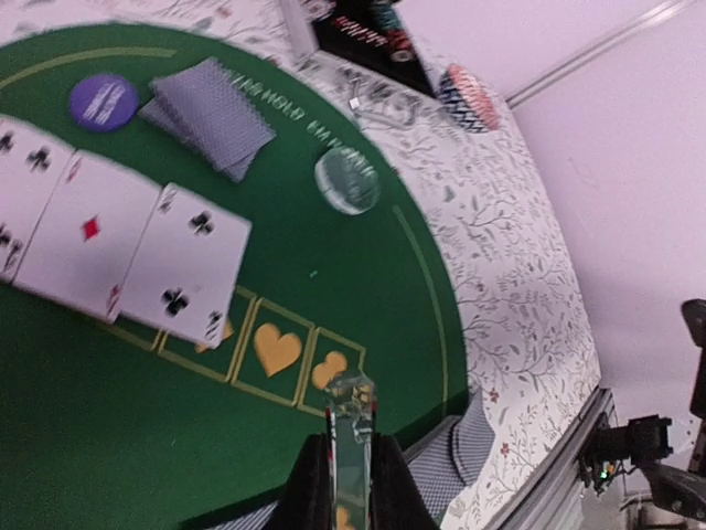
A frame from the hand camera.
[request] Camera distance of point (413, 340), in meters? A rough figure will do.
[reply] about 0.30 m
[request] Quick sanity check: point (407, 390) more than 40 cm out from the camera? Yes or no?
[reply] no
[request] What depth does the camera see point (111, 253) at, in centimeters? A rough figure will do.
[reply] about 17 cm
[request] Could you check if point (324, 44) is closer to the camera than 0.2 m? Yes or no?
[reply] no
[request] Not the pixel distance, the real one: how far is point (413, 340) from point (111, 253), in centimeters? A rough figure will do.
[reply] about 23 cm
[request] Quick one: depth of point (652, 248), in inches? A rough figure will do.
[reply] about 24 in
